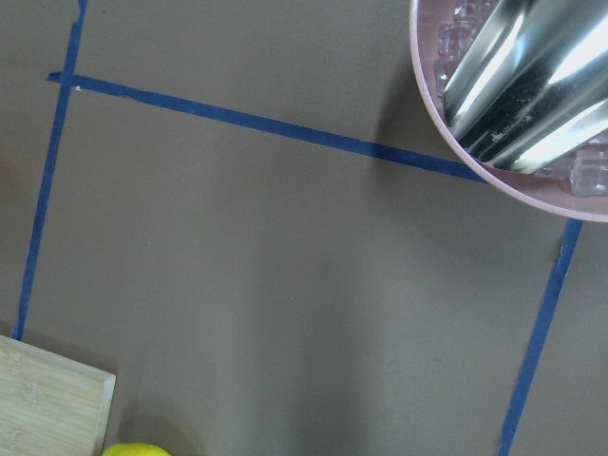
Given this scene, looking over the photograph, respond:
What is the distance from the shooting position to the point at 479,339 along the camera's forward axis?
321 millimetres

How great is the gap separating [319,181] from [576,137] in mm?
167

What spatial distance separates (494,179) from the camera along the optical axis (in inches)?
8.81

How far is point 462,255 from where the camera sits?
0.319m

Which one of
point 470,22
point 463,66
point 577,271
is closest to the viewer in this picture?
point 463,66

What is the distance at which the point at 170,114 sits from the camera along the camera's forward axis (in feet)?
1.138

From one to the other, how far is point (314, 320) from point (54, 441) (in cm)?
24.7

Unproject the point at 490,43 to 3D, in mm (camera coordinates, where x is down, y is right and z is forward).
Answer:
(-99, 100, 236)

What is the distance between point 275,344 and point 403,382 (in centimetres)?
10.2

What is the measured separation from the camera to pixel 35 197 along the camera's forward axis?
0.371 m

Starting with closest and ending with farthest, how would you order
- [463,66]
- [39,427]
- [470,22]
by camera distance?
[463,66] → [470,22] → [39,427]

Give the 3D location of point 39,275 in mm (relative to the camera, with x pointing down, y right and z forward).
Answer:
(42, -228, 376)

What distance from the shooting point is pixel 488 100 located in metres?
0.244

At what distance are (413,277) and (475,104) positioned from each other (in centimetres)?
13.4

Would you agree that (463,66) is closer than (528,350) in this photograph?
Yes

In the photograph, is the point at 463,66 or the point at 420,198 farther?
the point at 420,198

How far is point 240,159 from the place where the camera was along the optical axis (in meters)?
0.340

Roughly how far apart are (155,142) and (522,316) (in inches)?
12.09

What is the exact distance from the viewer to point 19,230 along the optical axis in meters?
0.376

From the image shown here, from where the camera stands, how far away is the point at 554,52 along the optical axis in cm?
23.0

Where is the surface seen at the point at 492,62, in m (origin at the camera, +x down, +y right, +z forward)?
(-0.089, 0.101, 0.237)

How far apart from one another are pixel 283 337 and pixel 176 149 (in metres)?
0.171
